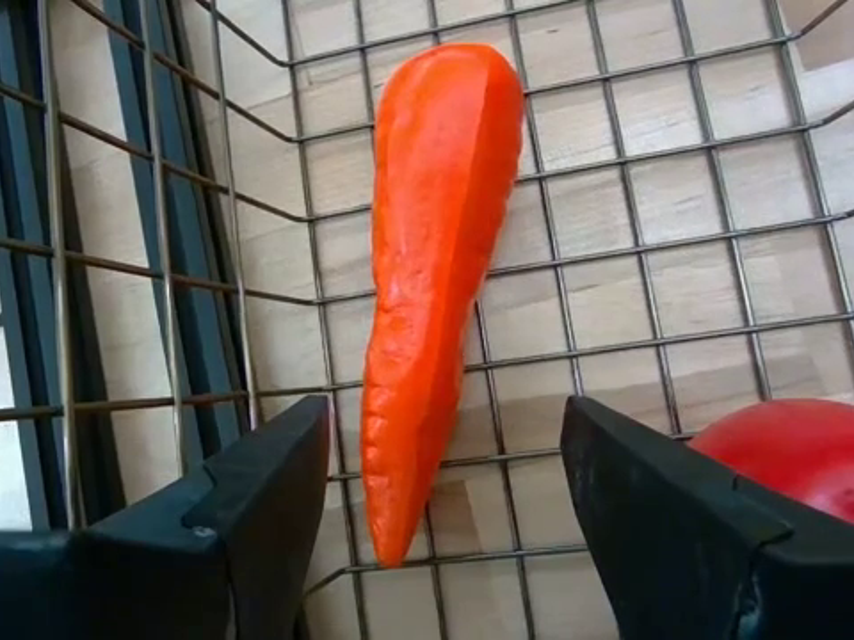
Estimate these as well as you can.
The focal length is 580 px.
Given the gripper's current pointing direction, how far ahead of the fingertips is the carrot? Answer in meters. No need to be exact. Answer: 0.05 m
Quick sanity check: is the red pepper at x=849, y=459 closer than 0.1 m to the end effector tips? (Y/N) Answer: Y
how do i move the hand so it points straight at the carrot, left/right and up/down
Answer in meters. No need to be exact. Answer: 0.01 m to the right, 0.06 m up
